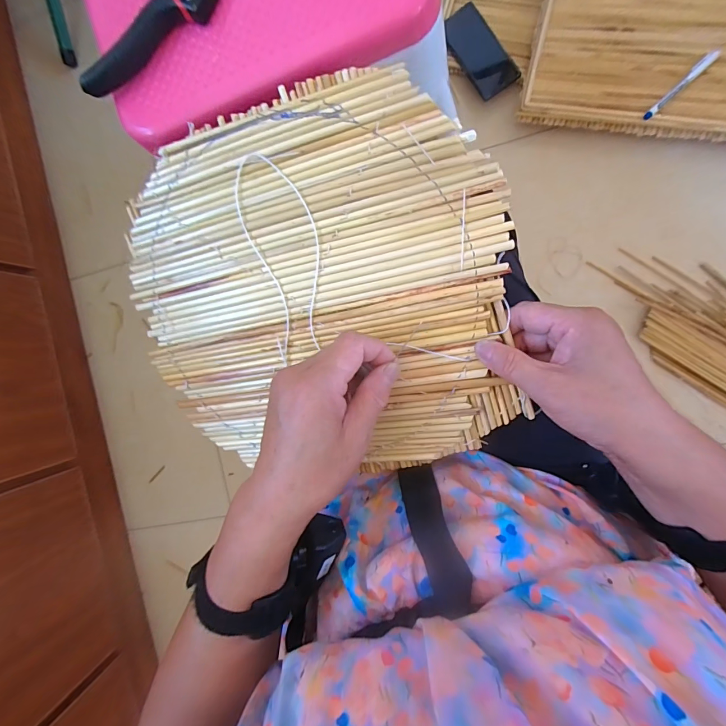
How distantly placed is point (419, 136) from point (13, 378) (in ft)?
2.560

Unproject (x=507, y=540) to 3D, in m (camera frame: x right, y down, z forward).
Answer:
(0.100, 0.122, 0.253)

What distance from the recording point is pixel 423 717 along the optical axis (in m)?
0.171

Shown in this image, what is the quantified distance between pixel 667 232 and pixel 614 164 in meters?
0.144

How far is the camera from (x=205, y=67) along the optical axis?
276mm

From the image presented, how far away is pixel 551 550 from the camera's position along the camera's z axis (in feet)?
0.815

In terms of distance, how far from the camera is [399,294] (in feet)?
0.856

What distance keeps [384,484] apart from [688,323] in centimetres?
59.7

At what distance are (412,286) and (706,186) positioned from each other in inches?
25.93

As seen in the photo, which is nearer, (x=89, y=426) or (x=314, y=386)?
(x=314, y=386)

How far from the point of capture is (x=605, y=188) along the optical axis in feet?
2.018

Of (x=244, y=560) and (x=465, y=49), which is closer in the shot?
(x=244, y=560)

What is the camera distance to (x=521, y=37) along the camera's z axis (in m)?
0.609

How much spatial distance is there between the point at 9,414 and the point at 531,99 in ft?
3.357

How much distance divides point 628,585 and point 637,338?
0.539m

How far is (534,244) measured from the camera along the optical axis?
643 millimetres

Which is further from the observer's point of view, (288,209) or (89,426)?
(89,426)

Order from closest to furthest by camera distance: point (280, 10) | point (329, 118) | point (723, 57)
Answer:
point (329, 118) → point (280, 10) → point (723, 57)

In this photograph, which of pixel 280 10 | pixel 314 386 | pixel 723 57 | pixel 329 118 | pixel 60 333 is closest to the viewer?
pixel 314 386

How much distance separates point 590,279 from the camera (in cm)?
62.3

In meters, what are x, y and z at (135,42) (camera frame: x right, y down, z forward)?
(-0.166, -0.234, 0.268)

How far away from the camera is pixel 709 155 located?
1.918 feet

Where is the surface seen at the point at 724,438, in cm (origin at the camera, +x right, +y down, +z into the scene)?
(59.5, 12.4, 60.2)
